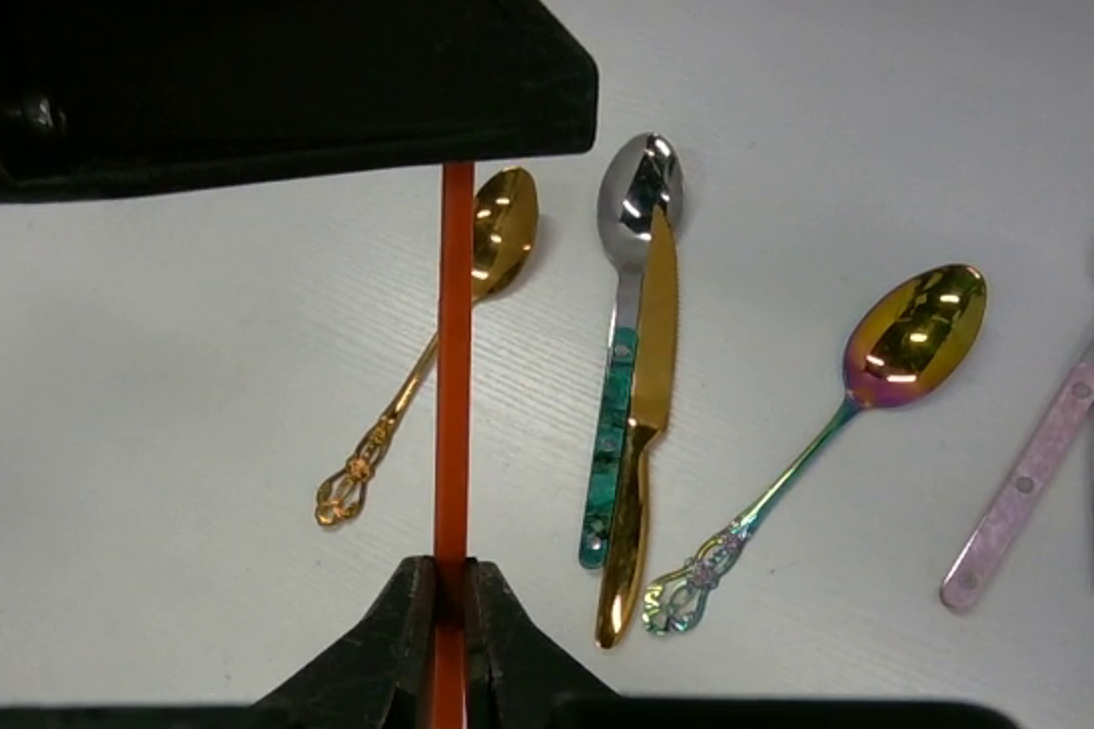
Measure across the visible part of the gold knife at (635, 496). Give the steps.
Real size ~ 20.1 cm
Edge pixels: (615, 643), (672, 228)
Size in the image = sqrt((672 - 615)**2 + (643 - 228)**2) = 419 px
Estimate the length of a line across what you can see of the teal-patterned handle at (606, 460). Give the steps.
Real size ~ 11.6 cm
Edge pixels: (591, 569), (626, 327)
Size in the image = sqrt((626 - 591)**2 + (569 - 327)**2) = 245 px
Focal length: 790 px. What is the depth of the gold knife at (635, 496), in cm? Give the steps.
Depth = focal length * real size / size in the image = 790 * 20.1 / 419 = 37.9 cm
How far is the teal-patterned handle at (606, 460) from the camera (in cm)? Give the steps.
Depth = focal length * real size / size in the image = 790 * 11.6 / 245 = 37.4 cm
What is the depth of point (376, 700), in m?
0.081
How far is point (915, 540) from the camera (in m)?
0.332
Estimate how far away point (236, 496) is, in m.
0.418
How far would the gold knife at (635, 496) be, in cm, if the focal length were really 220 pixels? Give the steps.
Depth = focal length * real size / size in the image = 220 * 20.1 / 419 = 10.6 cm
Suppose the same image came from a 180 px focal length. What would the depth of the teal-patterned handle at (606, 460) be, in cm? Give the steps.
Depth = focal length * real size / size in the image = 180 * 11.6 / 245 = 8.5 cm
